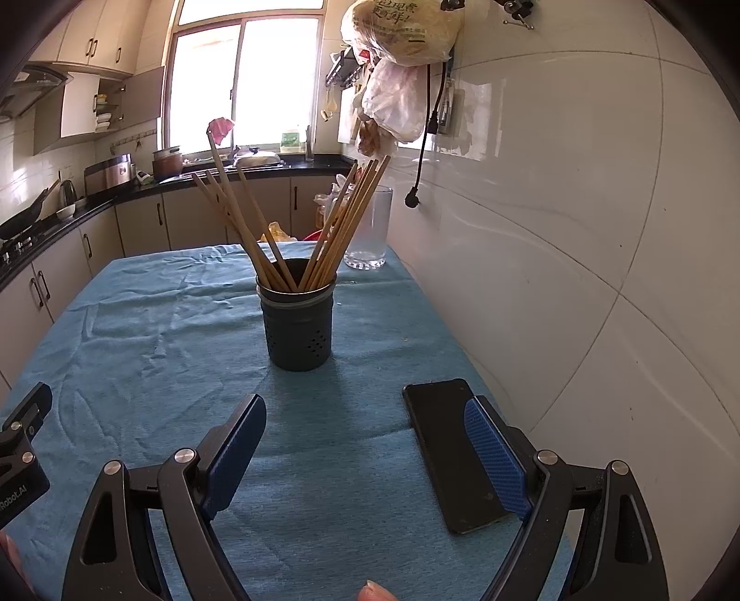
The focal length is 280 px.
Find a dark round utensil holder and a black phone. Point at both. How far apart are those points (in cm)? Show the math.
Dark round utensil holder: pixel (299, 324), depth ≈ 26.8 cm
Black phone: pixel (444, 453), depth ≈ 22.6 cm
Gap in the image plane ≈ 17.7 cm
Depth gap = 26.8 − 22.6 = 4.2 cm
Straight-line distance = √(gap in the image plane² + depth gap²) = √(17.7² + 4.2²) = 18.2 cm
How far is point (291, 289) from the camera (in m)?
0.304
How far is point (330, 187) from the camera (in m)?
1.386
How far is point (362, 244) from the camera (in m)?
0.513
